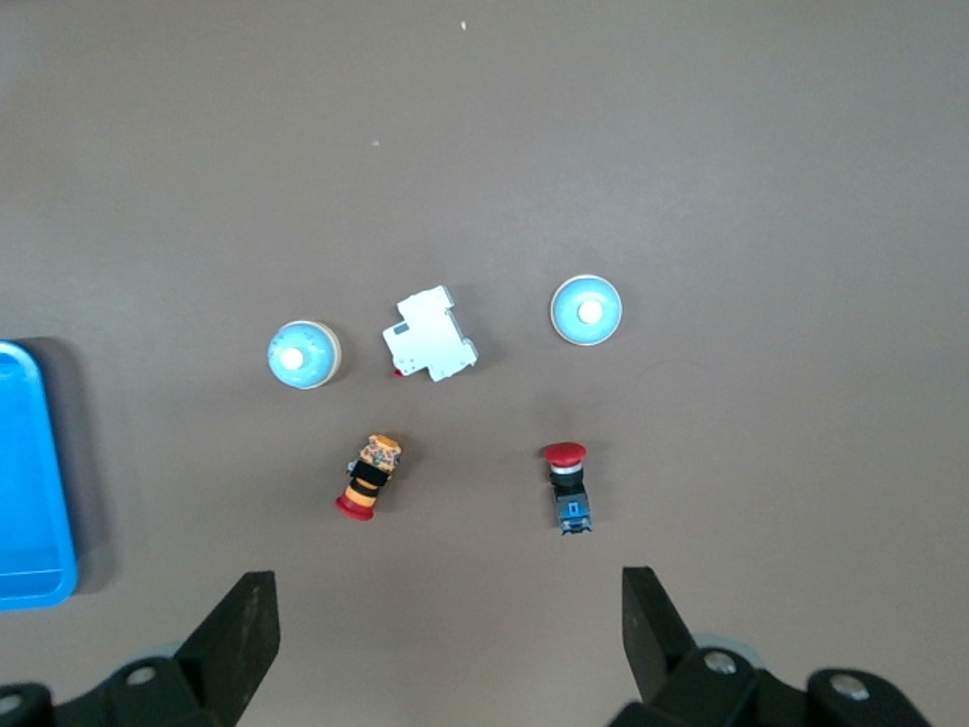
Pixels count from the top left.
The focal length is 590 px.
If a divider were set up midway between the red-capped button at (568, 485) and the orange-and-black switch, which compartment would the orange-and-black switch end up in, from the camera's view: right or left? Left.
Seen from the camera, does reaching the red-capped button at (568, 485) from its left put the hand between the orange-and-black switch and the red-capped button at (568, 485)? Yes.
